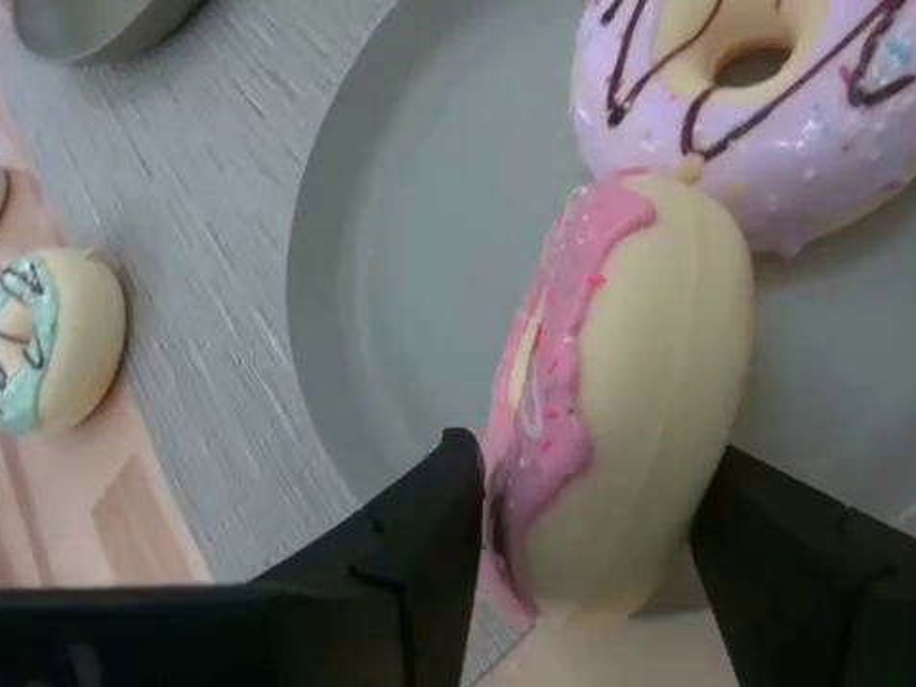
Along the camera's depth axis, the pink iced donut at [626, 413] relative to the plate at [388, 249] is closer.
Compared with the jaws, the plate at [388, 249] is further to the left in the image.
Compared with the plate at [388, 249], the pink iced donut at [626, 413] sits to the right in the photo.
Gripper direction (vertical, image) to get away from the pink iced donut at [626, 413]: down.
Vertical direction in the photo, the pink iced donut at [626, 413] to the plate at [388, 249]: up.
